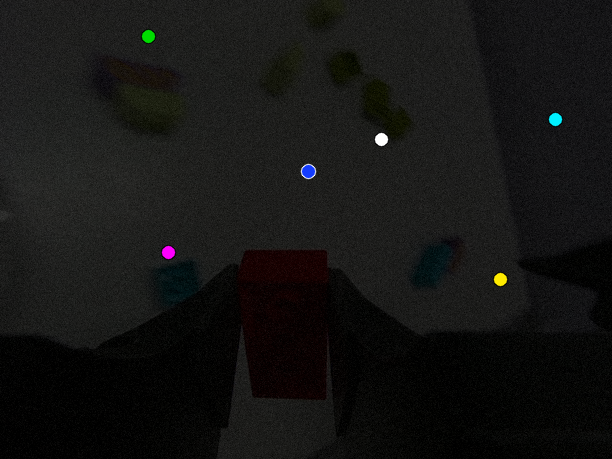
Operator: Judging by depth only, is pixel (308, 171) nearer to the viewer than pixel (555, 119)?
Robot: yes
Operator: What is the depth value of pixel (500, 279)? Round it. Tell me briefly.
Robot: 0.64 m from the camera.
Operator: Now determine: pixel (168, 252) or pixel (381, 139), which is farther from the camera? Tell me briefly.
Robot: That would be pixel (381, 139).
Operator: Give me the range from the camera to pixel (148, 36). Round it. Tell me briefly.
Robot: Close to 0.32 m.
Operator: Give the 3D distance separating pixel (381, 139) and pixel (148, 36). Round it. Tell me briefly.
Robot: About 0.30 m apart.
